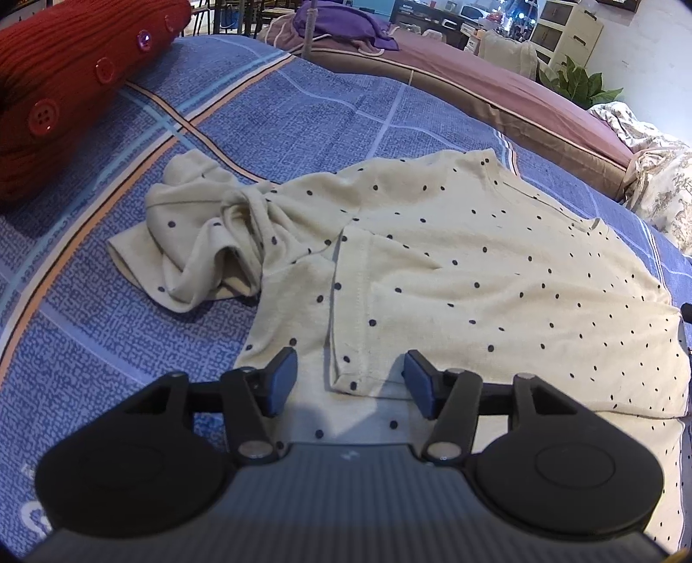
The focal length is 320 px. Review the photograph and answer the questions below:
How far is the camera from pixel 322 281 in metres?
0.169

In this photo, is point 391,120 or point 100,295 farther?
point 391,120

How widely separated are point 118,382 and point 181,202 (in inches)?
3.87

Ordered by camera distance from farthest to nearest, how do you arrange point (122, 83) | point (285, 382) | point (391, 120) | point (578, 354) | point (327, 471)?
point (391, 120) → point (578, 354) → point (122, 83) → point (285, 382) → point (327, 471)

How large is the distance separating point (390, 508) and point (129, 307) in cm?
15.9

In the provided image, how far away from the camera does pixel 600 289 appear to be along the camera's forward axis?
22.7 centimetres

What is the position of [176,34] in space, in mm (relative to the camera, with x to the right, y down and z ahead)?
(-153, -217, 190)

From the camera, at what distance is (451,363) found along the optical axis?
0.531 feet

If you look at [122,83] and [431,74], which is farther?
[431,74]

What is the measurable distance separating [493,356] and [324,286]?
0.104 meters

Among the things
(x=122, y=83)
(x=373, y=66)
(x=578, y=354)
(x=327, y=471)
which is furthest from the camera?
(x=373, y=66)

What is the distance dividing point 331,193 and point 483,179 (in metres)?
0.158

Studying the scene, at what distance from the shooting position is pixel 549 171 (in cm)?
35.1

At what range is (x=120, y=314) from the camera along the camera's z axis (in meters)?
0.137

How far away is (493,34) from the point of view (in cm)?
174.3

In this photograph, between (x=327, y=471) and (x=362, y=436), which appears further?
(x=362, y=436)

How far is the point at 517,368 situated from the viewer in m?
0.166

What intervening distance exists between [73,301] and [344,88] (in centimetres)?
34.3

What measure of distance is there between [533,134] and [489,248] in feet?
2.324

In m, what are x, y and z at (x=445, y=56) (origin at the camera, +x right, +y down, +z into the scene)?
(0.271, -0.634, 0.720)

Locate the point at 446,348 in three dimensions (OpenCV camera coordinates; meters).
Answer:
(0.053, 0.037, 0.167)

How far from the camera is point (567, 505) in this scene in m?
0.037

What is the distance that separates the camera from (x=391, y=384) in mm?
152
